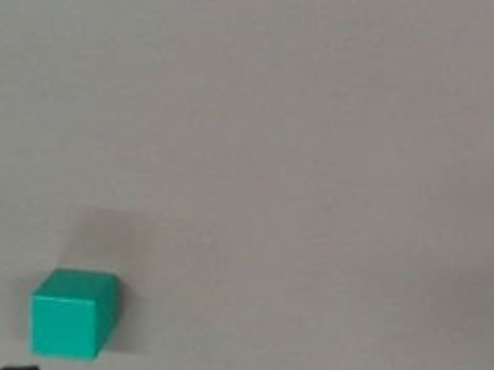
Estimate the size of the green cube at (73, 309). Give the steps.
Actual size ≈ 6.2 cm
Edges: (70, 357), (77, 272)
Size in the image = √((77 − 70)² + (357 − 272)²) = 85 px
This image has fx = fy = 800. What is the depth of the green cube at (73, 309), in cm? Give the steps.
Depth = focal length × actual size ÷ size in the image = 800 × 6.2 ÷ 85 = 58.4 cm
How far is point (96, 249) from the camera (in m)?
0.627
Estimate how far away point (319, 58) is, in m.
0.592
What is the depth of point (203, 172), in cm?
61.2
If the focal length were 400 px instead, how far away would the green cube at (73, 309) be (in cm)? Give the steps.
Depth = focal length × actual size ÷ size in the image = 400 × 6.2 ÷ 85 = 29.2 cm
